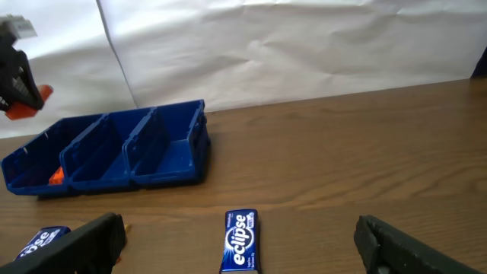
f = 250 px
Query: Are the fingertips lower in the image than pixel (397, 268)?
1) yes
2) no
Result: 2)
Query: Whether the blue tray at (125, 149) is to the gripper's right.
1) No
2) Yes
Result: 1)
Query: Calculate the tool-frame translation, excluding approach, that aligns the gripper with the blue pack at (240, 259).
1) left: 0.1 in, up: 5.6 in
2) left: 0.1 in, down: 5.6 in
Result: 2)
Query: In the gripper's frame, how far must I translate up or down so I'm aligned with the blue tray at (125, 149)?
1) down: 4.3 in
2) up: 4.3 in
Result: 1)
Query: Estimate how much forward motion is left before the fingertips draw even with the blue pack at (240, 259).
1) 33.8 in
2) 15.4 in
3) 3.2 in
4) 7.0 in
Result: 3)
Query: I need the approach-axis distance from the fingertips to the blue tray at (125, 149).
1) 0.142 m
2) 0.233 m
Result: 2)
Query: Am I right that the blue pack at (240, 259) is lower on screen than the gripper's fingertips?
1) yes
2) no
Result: 1)
